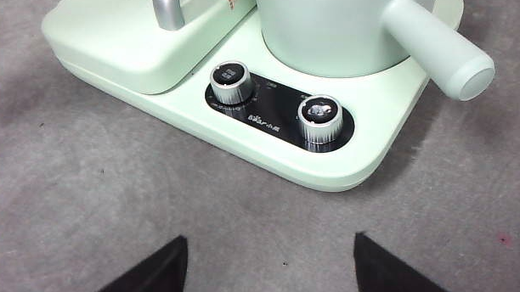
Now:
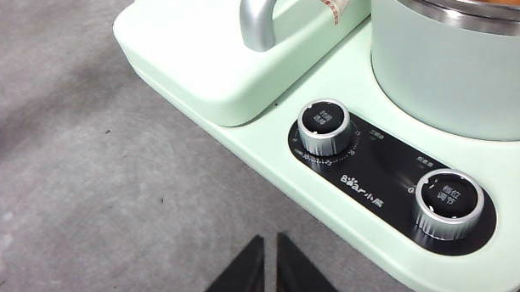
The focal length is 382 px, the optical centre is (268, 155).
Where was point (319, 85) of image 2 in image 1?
[224, 54]
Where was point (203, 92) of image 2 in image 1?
[130, 66]
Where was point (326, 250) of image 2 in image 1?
[247, 182]
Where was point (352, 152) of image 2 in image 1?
[254, 99]
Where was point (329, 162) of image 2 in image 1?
[238, 108]
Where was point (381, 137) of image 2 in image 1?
[275, 86]
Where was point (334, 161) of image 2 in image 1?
[242, 107]
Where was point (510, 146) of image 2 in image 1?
[361, 79]
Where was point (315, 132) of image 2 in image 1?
[224, 85]
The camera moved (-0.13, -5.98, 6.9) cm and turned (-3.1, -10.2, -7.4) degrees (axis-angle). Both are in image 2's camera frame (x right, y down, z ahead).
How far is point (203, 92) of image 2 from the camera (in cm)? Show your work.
In image 1: (130, 66)
Lens distortion: small
Without the rotation = (130, 66) rotated by (3.1, 10.2, 7.4) degrees = (215, 36)
Disparity in y = 36 - 92 = -56 px
Pixels from centre = 36 - 155 = -119 px
Depth = (focal length * move down - pixels from centre * move ahead) / disparity = (382 * (-5.98) - (-119) * 6.9) / (-56) = (-2284.36 - (-821.1)) / (-56) = -1463.26 / (-56) = 26.1 cm
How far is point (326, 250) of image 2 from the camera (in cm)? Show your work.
In image 1: (247, 182)
Lens distortion: small
Without the rotation = (247, 182) rotated by (3.1, 10.2, 7.4) degrees = (313, 163)
Disparity in y = 163 - 250 = -87 px
Pixels from centre = 163 - 155 = 8 px
Depth = (focal length * move down - pixels from centre * move ahead) / disparity = (382 * (-5.98) - 8 * 6.9) / (-87) = (-2284.36 - 55.2) / (-87) = -2339.56 / (-87) = 26.9 cm
